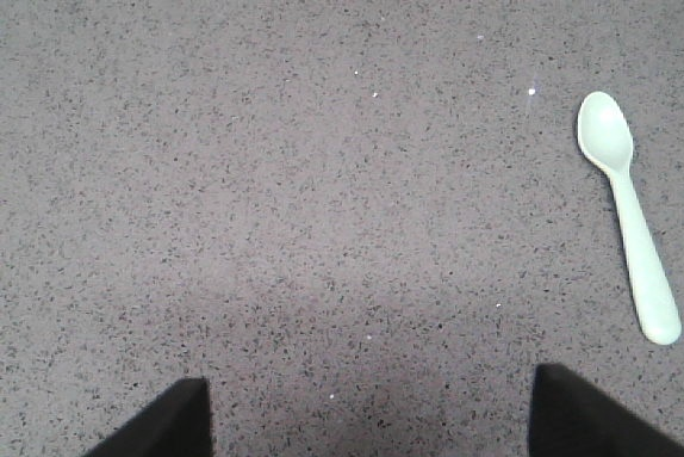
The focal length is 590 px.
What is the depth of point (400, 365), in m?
0.33
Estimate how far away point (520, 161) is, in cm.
37.3
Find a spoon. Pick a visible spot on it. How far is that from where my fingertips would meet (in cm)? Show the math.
Where the fingertips would meet: pixel (370, 409), depth ≈ 12.0 cm
Spoon: pixel (604, 137), depth ≈ 36.8 cm
Forward = object depth − fingertip depth = 36.8 − 12.0 = 24.8 cm
Right of the fingertips ≈ 14.5 cm
Down from the fingertips ≈ -10.6 cm
Straight-line distance = √(forward² + right² + down²) = √(24.8² + 14.5² + (-10.6)²) = 30.6 cm
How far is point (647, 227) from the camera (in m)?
0.36
